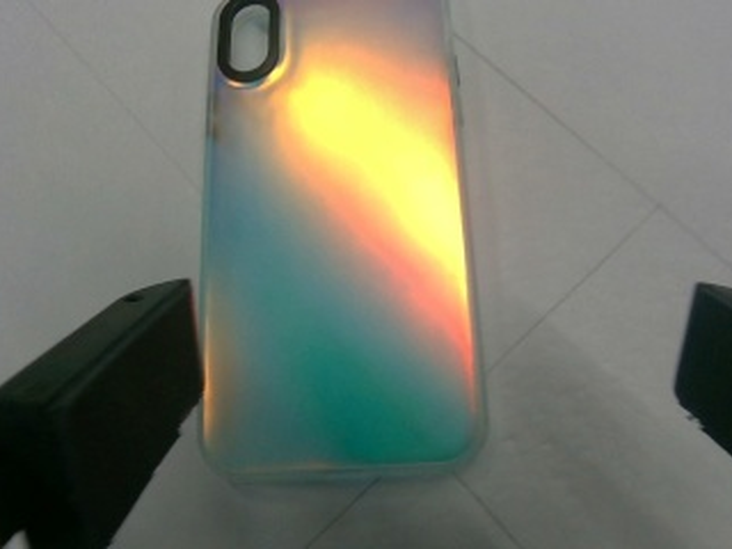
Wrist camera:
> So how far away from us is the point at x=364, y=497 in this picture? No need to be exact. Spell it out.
Thirteen centimetres
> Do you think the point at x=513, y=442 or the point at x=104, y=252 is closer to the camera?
The point at x=513, y=442
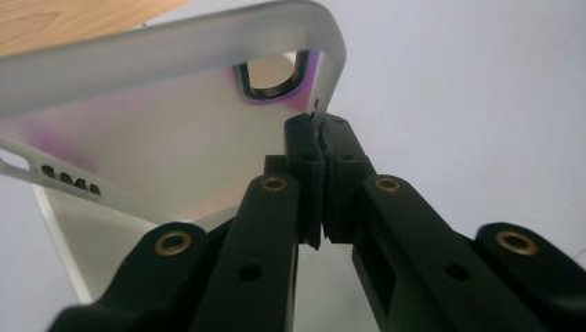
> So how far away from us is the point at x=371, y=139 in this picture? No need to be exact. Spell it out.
Twenty-one centimetres
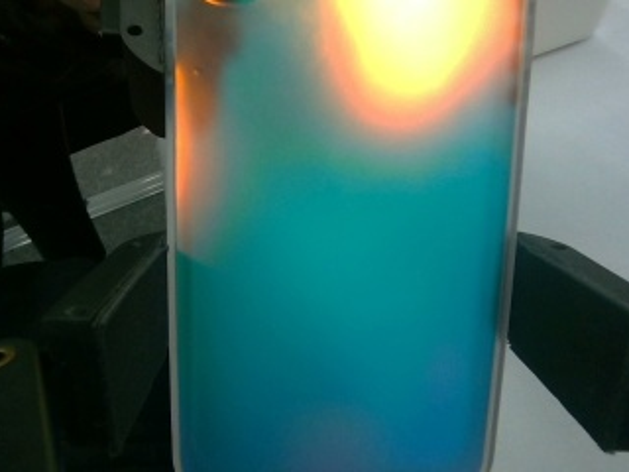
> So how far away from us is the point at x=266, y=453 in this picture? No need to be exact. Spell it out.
Eight centimetres
